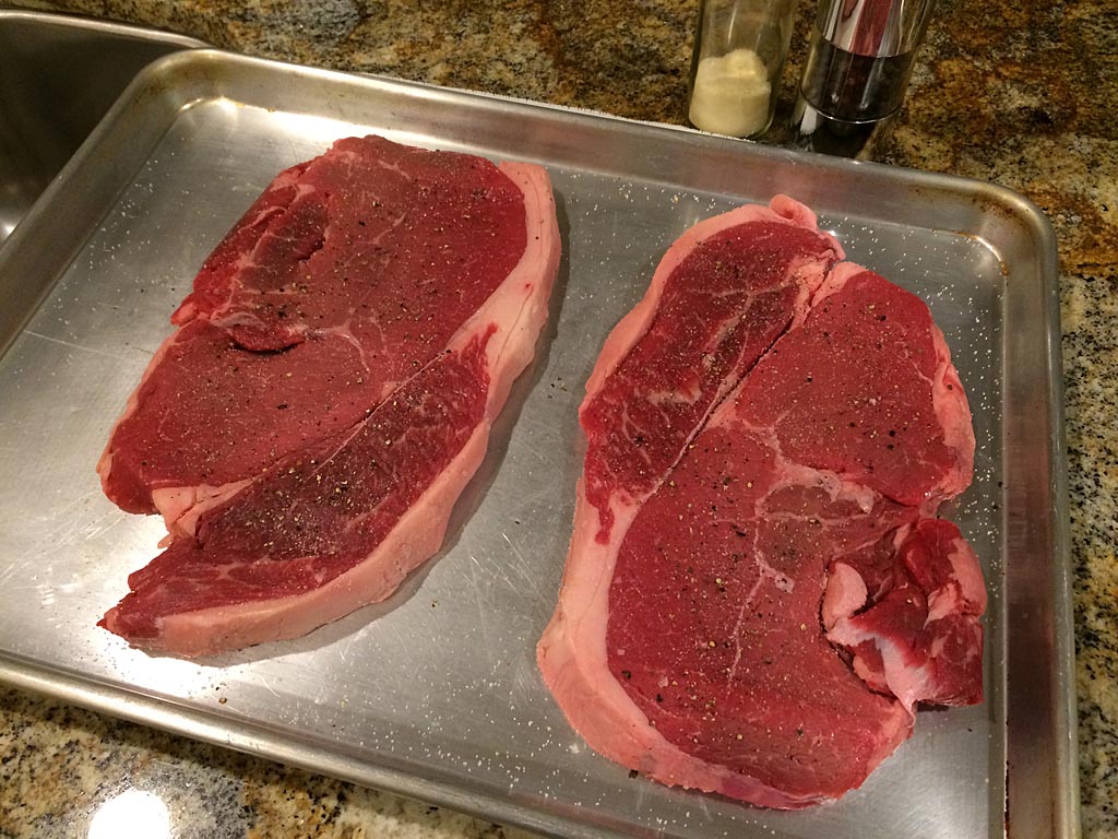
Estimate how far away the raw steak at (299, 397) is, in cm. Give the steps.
Opposite edges: (439, 150), (195, 657)
True span ≈ 23.5 cm
Span in pixels = √((439 − 195)² + (657 − 150)²) = 563 px
Focal length ≈ 960 px
Depth = focal length × true span ÷ span in pixels = 960 × 23.5 ÷ 563 = 40.1 cm
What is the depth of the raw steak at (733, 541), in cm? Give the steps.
Opposite edges: (775, 195), (775, 810)
True span ≈ 23.5 cm
Span in pixels = 810 − 195 = 615 px
Depth = focal length × true span ÷ span in pixels = 960 × 23.5 ÷ 615 = 36.7 cm
